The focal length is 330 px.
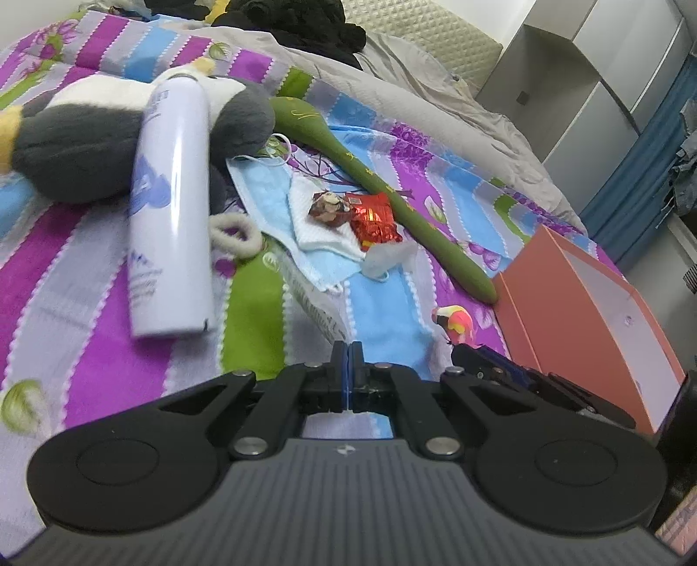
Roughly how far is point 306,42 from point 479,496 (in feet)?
3.218

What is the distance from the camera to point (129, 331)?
18.9 centimetres

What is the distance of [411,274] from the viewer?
0.363 m

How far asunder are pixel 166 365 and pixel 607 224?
109.04 inches

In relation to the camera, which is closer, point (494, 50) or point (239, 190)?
point (239, 190)

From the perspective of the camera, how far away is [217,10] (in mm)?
1098

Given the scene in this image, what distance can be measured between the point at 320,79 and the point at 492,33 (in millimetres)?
1866

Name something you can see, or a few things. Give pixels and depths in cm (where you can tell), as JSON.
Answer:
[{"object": "white cloth", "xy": [314, 227], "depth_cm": 33.2}, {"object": "fluffy white hair tie", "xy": [235, 232]}, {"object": "white spray can", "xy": [172, 209], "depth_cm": 18.9}, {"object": "long green plush spoon", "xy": [379, 186], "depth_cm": 43.3}, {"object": "blue face mask", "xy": [265, 196], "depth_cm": 34.0}]

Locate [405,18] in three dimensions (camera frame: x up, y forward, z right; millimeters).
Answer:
(1450, 1412, 326)

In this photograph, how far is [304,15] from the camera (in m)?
0.721

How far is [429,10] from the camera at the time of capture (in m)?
1.381

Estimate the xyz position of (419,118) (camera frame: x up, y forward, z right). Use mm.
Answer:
(318, 603, 146)

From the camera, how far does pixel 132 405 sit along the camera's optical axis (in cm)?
15.6

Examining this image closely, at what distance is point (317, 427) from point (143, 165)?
8.67 inches

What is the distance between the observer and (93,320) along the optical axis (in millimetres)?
179

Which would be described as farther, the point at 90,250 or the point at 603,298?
the point at 603,298

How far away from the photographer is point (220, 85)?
27.9 cm

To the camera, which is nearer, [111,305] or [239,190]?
[111,305]
